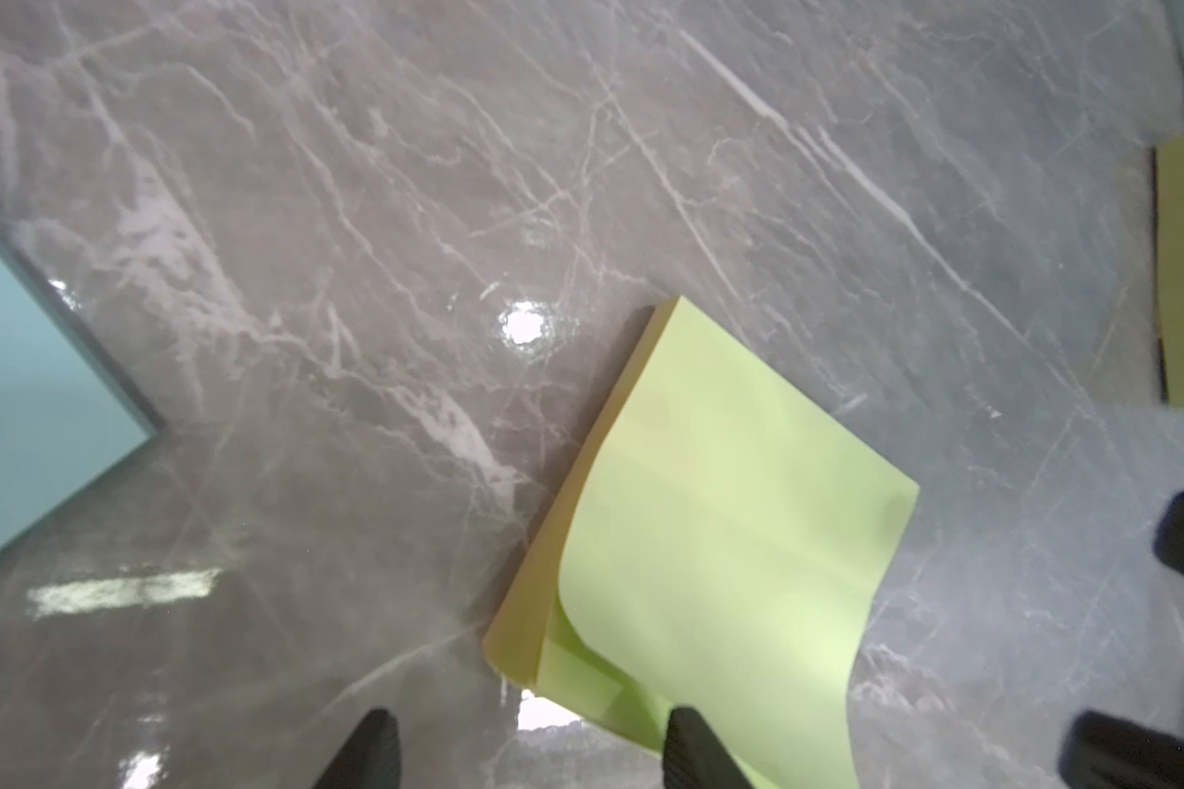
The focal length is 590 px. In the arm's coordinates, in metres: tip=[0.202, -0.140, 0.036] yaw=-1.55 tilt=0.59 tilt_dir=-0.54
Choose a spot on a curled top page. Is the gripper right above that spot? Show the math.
Curled top page: pixel (717, 546)
Going straight down, the gripper lands at: (495, 679)
Error right in the image: about 0.044 m
Error up in the image: about 0.024 m
Image right, in the arm's axes = (cos(yaw), sin(yaw)) = (cos(-1.55), sin(-1.55)) = (0.021, -1.000)
Image up, in the arm's axes = (-sin(yaw), cos(yaw)) = (1.000, 0.021)
Move = error right * image right + error up * image up = 0.044 * (0.021, -1.000) + 0.024 * (1.000, 0.021) = (0.025, -0.043) m
Goal = tip + move = (0.202, -0.140) + (0.025, -0.043) = (0.227, -0.183) m
Distance to move = sqrt(0.025^2 + (-0.043)^2) = 0.050 m
Lined up (within 0.02 m)? 0.050 >= 0.02, so no
